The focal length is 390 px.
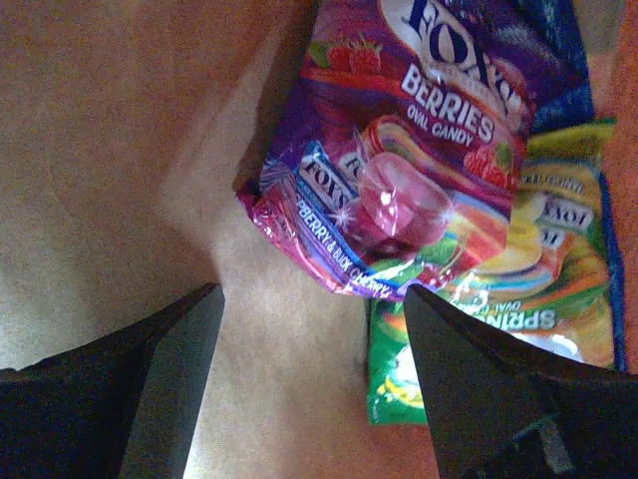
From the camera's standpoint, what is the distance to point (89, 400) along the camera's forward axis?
0.07 m

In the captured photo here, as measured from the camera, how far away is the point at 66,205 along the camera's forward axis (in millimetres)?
104

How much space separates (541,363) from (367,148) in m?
0.09

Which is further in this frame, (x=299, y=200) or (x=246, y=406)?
(x=246, y=406)

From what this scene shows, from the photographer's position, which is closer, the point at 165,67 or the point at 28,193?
the point at 28,193

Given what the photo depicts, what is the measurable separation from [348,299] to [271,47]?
141mm

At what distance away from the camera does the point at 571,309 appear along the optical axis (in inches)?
7.69

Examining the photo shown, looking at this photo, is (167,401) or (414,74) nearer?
(167,401)

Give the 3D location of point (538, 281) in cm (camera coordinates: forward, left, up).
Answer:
(19.0, -10.7, -1.8)

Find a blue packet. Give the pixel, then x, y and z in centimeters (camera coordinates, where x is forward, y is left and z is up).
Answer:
(560, 35), at (18.5, -11.5, 10.1)

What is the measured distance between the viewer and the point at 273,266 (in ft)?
0.57

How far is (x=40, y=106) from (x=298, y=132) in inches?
2.95

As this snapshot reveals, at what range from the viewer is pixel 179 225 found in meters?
0.13

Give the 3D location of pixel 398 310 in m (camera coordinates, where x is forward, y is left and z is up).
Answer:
(0.210, -0.041, -0.036)

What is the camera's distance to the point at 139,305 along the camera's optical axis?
0.415 feet

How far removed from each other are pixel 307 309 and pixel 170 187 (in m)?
0.10

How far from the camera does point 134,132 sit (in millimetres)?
115

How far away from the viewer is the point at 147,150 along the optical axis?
119 mm
